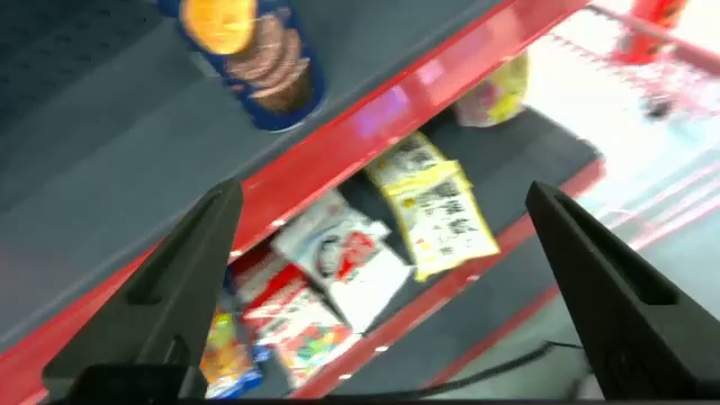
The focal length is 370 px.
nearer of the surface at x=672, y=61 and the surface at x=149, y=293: surface at x=149, y=293
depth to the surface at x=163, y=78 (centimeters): 36.1
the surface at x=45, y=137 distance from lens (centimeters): 38.3
